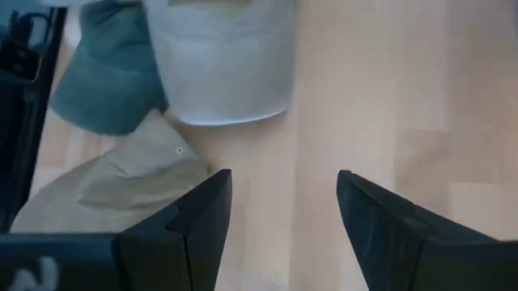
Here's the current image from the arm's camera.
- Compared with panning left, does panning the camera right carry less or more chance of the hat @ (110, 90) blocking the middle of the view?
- Less
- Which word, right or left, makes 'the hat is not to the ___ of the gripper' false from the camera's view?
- Left
